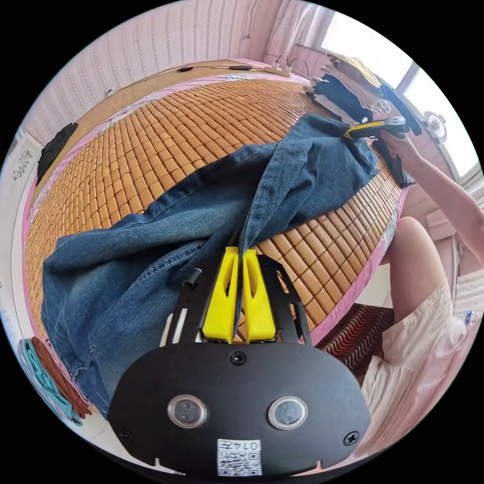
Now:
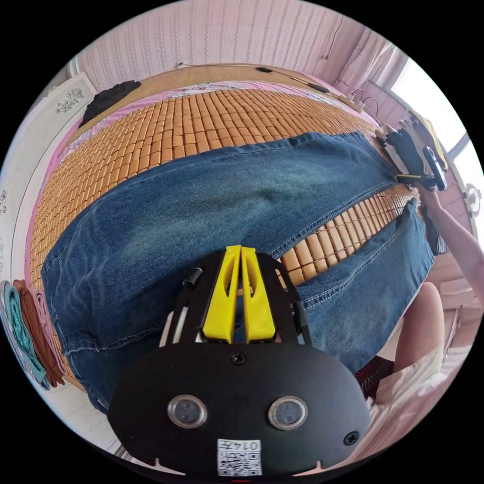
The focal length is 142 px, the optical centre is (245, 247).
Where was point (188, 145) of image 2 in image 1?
[114, 173]
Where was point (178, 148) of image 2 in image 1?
[107, 179]
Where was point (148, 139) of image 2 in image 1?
[87, 180]
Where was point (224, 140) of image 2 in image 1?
[138, 156]
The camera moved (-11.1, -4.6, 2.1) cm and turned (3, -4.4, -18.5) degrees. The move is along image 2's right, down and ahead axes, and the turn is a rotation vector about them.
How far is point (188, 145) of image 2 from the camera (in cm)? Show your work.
Same point in image 1: (114, 173)
Lens distortion: too large to triangulate
Estimated depth ≈ 23.7 cm
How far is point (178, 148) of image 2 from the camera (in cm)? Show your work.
Same point in image 1: (107, 179)
Lens distortion: too large to triangulate
Estimated depth ≈ 23.2 cm
